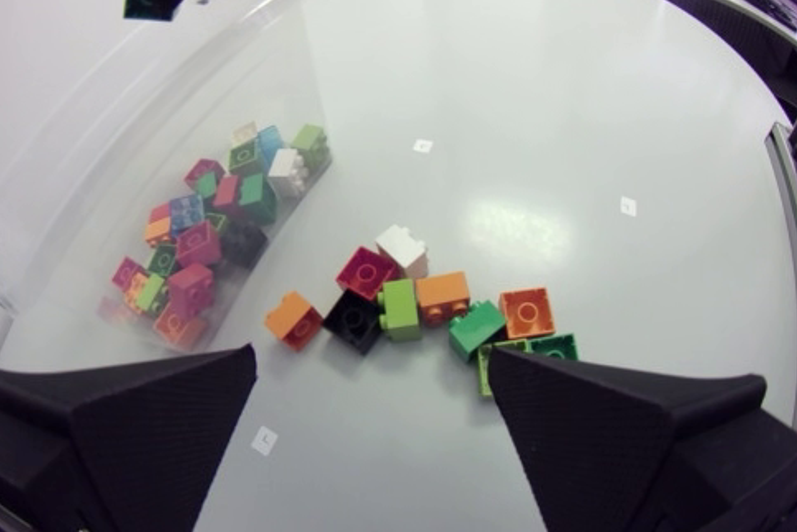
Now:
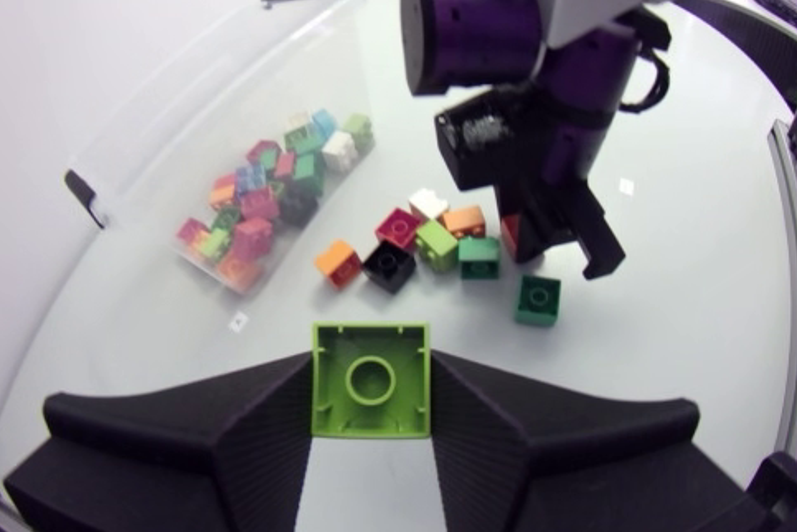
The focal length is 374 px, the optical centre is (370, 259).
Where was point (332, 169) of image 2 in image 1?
[282, 194]
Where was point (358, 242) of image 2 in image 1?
[316, 293]
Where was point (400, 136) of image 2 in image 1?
[359, 149]
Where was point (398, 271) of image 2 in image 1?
[368, 329]
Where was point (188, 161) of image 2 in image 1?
[90, 217]
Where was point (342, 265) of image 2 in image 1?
[298, 323]
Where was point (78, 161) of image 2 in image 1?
out of view
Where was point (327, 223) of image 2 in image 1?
[279, 264]
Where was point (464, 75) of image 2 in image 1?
moved
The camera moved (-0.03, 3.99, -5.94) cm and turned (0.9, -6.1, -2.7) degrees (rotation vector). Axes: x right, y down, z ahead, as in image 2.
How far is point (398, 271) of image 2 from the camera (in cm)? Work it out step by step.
In image 1: (368, 329)
Lens distortion: small
Corrected for the turn = (368, 329) rotated by (-0.9, 6.1, 2.7) degrees = (405, 336)
Parallax in y = 336 - 271 = 65 px
Pixels from centre = 336 - 259 = 77 px
Depth = (focal length * move down - pixels from centre * move ahead) / parallax = (374 * 3.99 - 77 * (-5.94)) / 65 = (1492.26 - (-457.38)) / 65 = 1949.64 / 65 = 30.0 cm
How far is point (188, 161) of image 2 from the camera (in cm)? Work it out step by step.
In image 1: (90, 217)
Lens distortion: too large to triangulate
Depth: about 21.7 cm
